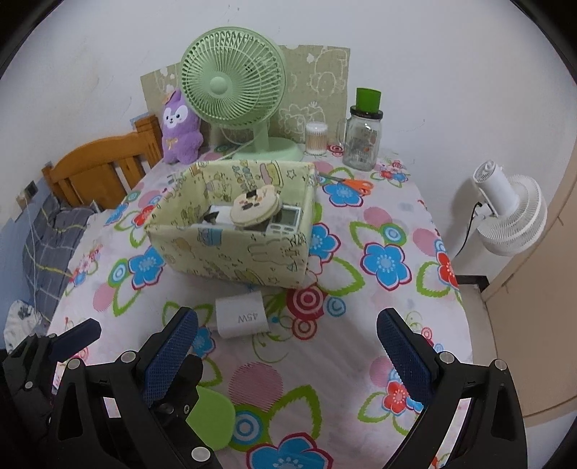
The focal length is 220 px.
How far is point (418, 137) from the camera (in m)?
0.498
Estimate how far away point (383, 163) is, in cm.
49.2
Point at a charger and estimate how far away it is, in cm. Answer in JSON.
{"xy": [242, 316], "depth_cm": 23.0}
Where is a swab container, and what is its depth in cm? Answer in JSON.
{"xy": [316, 138], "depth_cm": 48.2}
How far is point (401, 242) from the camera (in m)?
0.324
